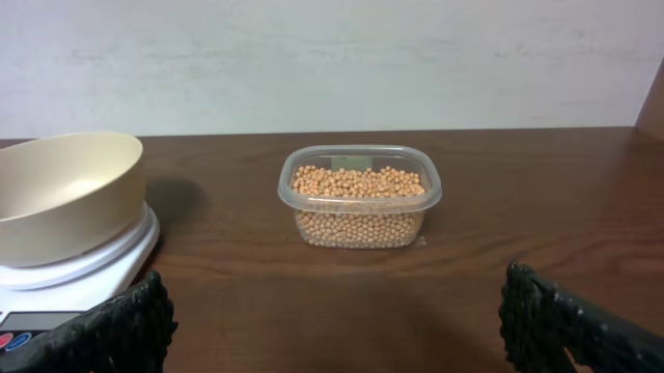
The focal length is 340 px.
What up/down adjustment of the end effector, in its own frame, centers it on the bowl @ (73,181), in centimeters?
Move 8.2 centimeters down.

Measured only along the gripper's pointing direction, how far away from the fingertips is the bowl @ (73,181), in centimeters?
About 27.0 centimeters.

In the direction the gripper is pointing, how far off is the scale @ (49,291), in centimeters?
Around 14.7 centimeters forward.

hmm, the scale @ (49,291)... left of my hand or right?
It's left for the scale @ (49,291).

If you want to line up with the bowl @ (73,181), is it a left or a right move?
For the bowl @ (73,181), it's left.

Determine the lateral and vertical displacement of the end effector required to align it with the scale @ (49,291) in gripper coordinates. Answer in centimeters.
Shift 23.9 centimeters left and 13.0 centimeters down.

